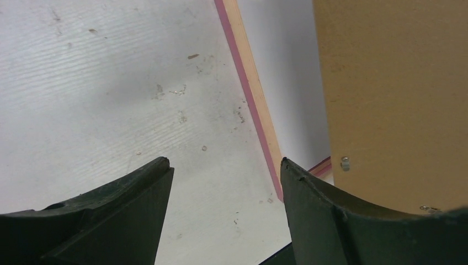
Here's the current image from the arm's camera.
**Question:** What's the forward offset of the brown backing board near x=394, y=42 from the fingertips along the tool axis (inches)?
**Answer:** 3.6 in.

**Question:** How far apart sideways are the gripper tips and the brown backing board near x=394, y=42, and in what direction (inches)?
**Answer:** Right: 5.1 in.

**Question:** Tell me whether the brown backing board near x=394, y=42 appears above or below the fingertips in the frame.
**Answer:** Above.

